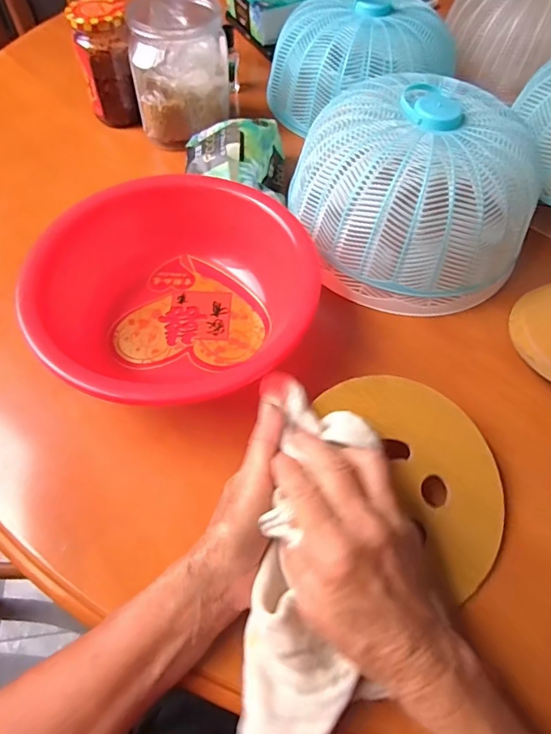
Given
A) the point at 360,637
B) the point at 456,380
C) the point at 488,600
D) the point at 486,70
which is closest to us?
the point at 360,637

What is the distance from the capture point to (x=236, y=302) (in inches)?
17.85

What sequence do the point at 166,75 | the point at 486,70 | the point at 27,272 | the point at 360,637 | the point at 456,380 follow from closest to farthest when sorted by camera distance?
the point at 360,637
the point at 27,272
the point at 456,380
the point at 166,75
the point at 486,70

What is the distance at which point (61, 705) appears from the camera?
0.267 m

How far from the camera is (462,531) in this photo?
34.3 centimetres

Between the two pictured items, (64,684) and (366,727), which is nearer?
(64,684)

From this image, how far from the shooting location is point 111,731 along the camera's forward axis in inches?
10.89

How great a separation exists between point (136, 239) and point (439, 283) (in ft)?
0.896

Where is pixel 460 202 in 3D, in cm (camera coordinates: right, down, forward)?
(15.3, -13.6, 39.4)

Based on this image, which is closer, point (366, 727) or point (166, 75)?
point (366, 727)

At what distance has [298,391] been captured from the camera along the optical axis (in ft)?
1.123

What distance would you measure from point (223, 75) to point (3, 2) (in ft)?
2.339

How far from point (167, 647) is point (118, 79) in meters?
0.582

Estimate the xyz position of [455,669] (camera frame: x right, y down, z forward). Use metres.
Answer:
(0.091, 0.153, 0.252)

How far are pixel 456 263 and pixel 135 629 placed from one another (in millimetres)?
363

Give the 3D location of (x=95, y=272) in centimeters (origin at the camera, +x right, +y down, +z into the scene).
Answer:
(-15.7, -8.2, 41.6)

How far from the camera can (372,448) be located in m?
0.319

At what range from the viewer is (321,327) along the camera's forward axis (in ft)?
1.464

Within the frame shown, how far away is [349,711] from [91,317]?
0.344 m

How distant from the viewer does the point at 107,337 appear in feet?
1.393

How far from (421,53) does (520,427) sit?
0.427 meters

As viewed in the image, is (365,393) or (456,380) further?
(456,380)

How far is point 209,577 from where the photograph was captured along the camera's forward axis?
287 millimetres
